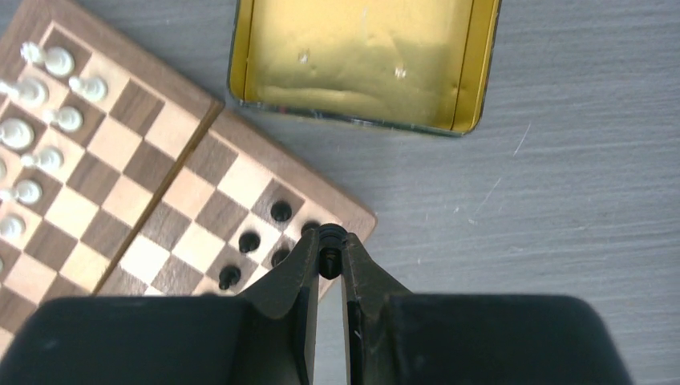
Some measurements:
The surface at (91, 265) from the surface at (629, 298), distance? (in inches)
18.1 inches.
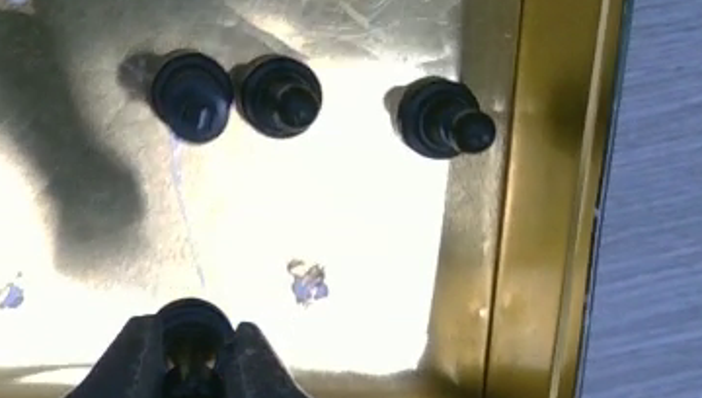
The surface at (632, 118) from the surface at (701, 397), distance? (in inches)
3.4 inches.
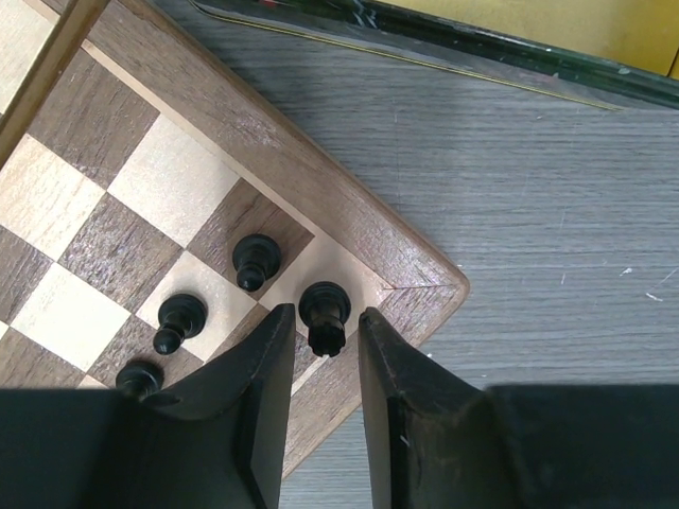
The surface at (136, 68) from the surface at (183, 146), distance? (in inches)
1.0 inches.
